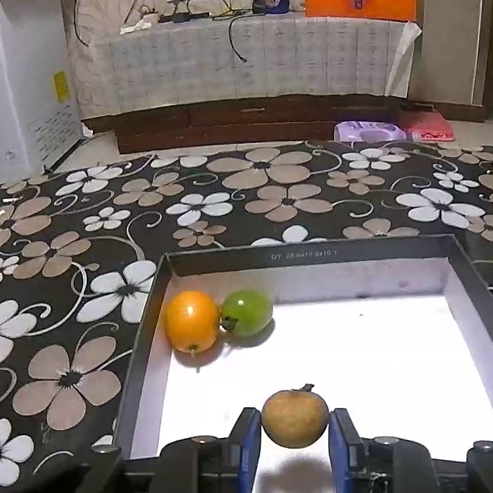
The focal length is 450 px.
which one is more distant the small brown fruit at (x=294, y=416) or the orange fruit at (x=190, y=312) -> the orange fruit
What's the actual width across the orange fruit at (x=190, y=312)? -> roughly 0.029 metres
Would you mind estimating how wide the green fruit at (x=247, y=309) is? -> roughly 0.028 metres
depth of the green fruit at (x=247, y=309) -> roughly 0.245 metres
